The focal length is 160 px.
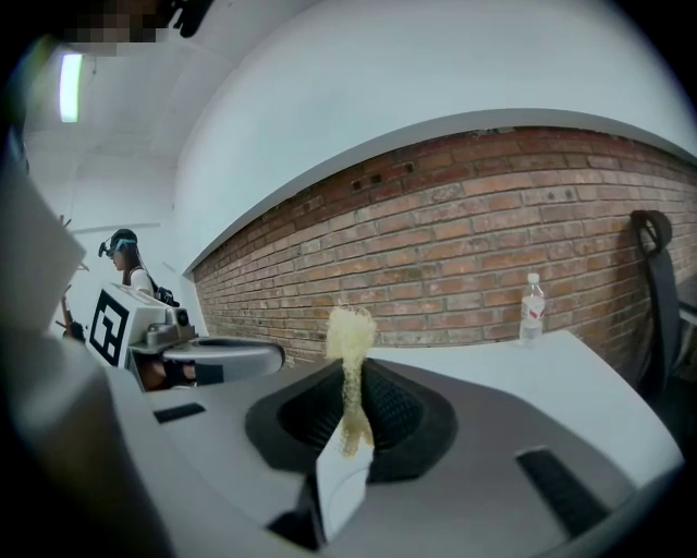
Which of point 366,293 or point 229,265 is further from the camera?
point 229,265

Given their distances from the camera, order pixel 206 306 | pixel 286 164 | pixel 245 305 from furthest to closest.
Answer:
pixel 206 306
pixel 245 305
pixel 286 164

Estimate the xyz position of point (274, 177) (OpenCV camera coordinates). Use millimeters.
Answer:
(-301, -397, 543)

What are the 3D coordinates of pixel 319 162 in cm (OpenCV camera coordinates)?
(-10.5, -36.8, 45.1)

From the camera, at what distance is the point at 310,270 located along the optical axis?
71.8 centimetres

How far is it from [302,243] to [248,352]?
652 millimetres

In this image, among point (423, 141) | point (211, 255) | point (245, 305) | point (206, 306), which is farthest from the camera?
point (206, 306)

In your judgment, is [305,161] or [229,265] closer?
[305,161]

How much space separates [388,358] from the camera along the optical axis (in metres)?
0.545

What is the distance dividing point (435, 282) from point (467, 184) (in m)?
0.328

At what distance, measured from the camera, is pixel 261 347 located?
132mm

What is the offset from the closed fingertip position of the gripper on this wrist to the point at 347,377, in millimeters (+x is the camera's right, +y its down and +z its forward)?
(4, 12, -6)

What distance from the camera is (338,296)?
674mm

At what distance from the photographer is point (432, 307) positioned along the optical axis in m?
0.517

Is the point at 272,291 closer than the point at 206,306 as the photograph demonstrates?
Yes

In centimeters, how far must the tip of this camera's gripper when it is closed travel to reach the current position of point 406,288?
47.9

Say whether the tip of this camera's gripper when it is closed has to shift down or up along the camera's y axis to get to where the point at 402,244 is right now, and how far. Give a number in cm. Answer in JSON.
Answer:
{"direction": "up", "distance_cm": 16.9}

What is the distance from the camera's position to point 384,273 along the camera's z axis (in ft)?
1.869

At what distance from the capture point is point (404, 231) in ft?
1.701

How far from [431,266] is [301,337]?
0.708m

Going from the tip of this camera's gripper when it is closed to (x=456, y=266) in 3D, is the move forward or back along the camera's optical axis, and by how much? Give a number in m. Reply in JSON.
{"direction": "forward", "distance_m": 0.358}

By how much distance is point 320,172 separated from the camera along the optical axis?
0.509 m

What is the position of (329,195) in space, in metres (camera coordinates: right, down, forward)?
(-0.094, -0.336, 0.613)

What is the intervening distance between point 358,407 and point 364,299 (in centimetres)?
52.3

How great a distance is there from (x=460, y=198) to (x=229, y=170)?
112.5 cm

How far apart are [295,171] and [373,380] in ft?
2.075

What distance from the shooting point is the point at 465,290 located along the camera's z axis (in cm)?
46.3
